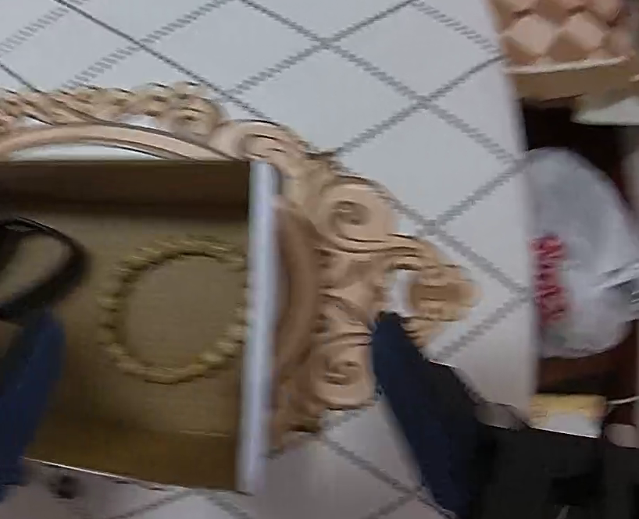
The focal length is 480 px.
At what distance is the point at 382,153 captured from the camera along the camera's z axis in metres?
0.243

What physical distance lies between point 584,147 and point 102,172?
2.382ft

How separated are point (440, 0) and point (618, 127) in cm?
57.5

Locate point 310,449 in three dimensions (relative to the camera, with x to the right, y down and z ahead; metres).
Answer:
(-0.001, 0.093, 0.224)

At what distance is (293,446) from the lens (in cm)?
22.4

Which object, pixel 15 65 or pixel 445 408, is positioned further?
pixel 15 65

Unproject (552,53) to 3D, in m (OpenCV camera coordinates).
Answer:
(0.301, -0.234, 0.506)

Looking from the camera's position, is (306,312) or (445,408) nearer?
(445,408)

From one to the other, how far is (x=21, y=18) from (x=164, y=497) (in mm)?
303

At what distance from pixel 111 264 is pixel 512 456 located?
0.669ft

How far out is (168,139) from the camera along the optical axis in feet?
0.774

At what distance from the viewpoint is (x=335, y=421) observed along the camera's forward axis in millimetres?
227

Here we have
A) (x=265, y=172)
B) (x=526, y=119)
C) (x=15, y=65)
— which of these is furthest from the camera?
(x=526, y=119)

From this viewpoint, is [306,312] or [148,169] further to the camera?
[306,312]

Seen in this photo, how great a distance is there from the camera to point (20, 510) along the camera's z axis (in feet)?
0.678

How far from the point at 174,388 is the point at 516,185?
204mm

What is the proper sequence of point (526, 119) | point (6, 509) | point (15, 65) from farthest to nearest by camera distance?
point (526, 119)
point (15, 65)
point (6, 509)

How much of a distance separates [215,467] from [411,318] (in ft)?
0.377

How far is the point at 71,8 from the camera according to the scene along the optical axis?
241mm

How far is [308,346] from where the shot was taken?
230 millimetres

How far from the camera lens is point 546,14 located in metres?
0.512

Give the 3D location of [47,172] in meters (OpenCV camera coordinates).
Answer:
(-0.111, -0.034, 0.172)

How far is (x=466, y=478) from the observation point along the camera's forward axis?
8.0 centimetres
